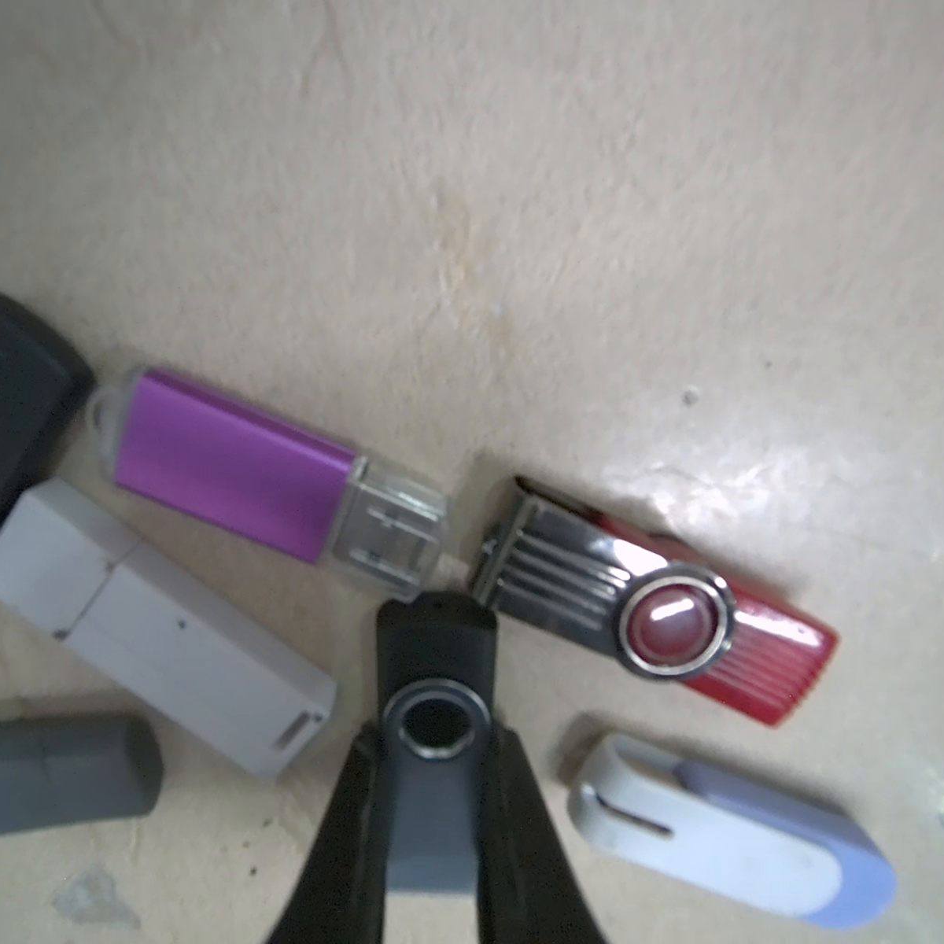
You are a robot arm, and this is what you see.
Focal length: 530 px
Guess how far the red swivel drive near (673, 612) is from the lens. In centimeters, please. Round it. Roughly 7 cm from the viewpoint.
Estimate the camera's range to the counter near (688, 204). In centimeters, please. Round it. Depth: 7 cm.
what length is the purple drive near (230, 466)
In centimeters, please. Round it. Probably 5 cm.
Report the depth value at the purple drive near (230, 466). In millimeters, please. That's 71 mm.
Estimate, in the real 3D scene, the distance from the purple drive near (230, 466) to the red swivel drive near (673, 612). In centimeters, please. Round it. It comes to 6 cm.
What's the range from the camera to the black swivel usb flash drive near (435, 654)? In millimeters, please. I'd say 78 mm.
